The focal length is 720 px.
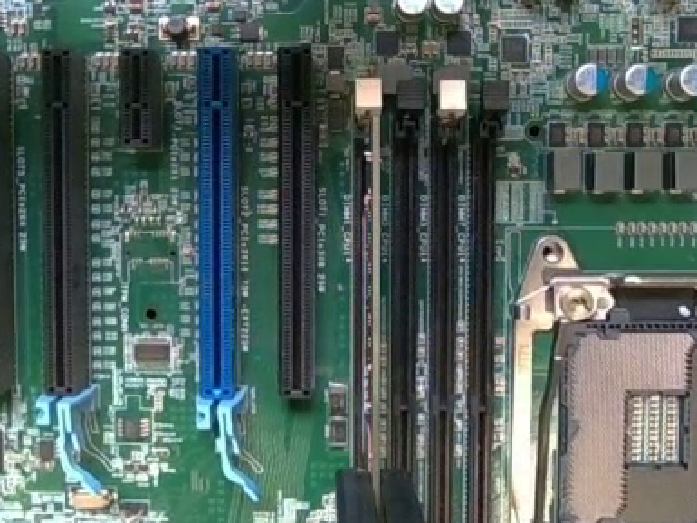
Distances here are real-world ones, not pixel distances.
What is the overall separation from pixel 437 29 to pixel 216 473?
134 mm

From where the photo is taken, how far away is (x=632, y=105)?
0.624 ft

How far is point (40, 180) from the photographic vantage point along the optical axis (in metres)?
0.188

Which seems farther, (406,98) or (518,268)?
(518,268)

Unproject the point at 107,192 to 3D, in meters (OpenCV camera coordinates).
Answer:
(-0.065, -0.019, 0.189)

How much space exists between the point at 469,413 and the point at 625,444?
0.140 feet

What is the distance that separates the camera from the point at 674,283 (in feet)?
0.621

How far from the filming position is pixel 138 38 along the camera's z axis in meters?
0.186

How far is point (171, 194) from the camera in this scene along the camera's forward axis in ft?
0.623

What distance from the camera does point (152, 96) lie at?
7.15 inches

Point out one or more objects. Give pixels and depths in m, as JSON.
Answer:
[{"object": "open CPU socket", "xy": [656, 415], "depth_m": 0.196}, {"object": "ram", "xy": [366, 288], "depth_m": 0.192}]

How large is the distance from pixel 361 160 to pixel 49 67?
84 millimetres

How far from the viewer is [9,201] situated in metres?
0.187

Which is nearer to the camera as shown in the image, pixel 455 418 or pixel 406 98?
pixel 406 98

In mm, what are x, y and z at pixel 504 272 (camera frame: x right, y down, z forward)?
(41, 3, 193)

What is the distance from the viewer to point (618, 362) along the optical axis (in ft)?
0.636

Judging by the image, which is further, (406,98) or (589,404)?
(589,404)

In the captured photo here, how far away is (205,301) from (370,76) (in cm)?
7.4
